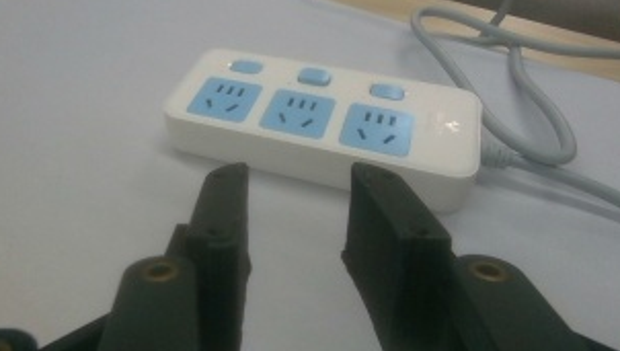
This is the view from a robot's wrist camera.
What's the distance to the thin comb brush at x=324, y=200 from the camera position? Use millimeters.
I'd need a view that shows the thin comb brush, and this one doesn't.
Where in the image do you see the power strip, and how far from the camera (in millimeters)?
x=323, y=126, 233 mm
